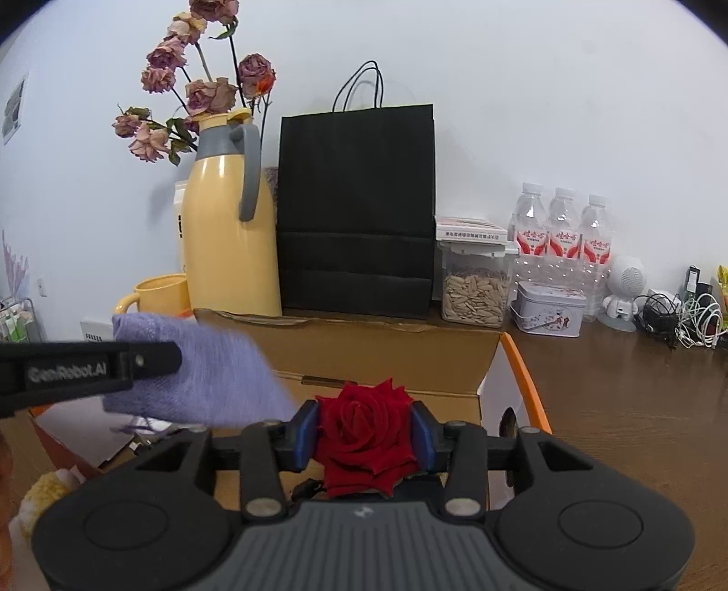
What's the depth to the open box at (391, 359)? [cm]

Depth: 31.6cm.

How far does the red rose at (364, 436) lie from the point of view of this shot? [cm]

12.1cm, roughly.

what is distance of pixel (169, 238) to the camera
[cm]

71.9cm.

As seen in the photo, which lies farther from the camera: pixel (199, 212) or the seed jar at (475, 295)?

The seed jar at (475, 295) lies farther out.

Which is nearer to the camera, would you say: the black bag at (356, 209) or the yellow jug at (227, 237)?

The yellow jug is closer to the camera.

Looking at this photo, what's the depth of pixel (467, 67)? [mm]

445mm from the camera.

